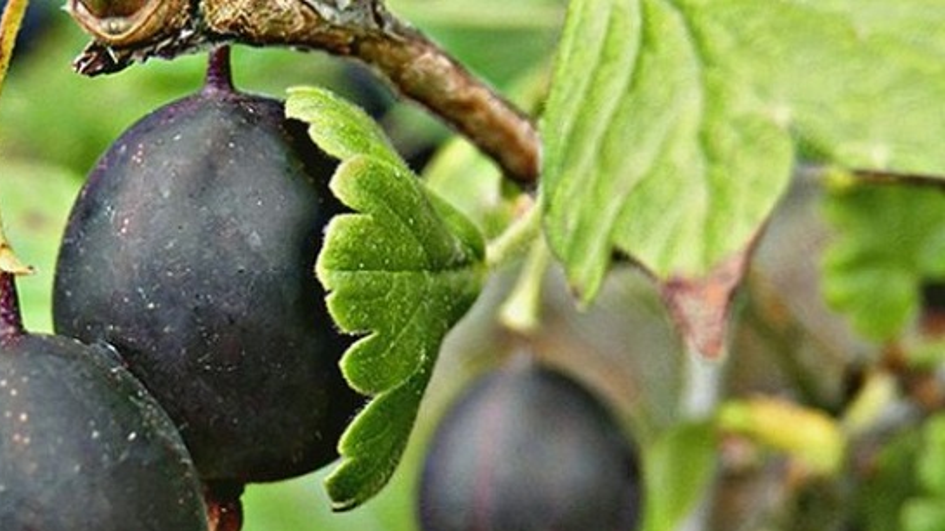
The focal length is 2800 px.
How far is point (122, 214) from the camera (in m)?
0.11
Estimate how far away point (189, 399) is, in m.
0.11
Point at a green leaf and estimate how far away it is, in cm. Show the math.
Pixel: (384, 285)
Opposite edges: (366, 115), (387, 479)
Size in the image = sqrt((387 - 366)**2 + (479 - 115)**2) = 365 px
True size ~ 1.5 cm
Distance = focal length * true size / size in the image = 2800 * 1.5 / 365 = 11.5 cm
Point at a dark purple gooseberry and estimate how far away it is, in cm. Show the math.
Pixel: (214, 281)
Opposite edges: (169, 104), (269, 479)
Size in the image = sqrt((269 - 169)**2 + (479 - 104)**2) = 388 px
True size ~ 1.6 cm
Distance = focal length * true size / size in the image = 2800 * 1.6 / 388 = 11.5 cm
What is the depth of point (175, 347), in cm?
11.1
